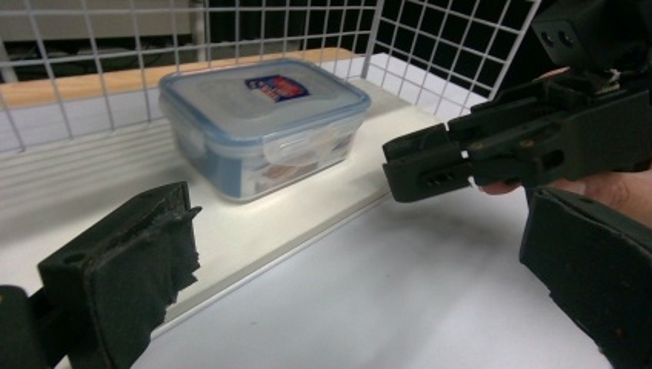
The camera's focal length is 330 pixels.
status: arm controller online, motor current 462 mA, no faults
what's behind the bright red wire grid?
the wire grid is whitish, not red
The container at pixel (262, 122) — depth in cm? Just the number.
18.6
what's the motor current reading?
462 mA
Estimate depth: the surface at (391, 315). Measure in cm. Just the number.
17.8
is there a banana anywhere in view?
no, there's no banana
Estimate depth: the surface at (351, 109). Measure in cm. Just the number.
22.0
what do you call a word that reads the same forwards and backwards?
a palindrome
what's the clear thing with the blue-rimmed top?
it's a plastic food container with a lid.
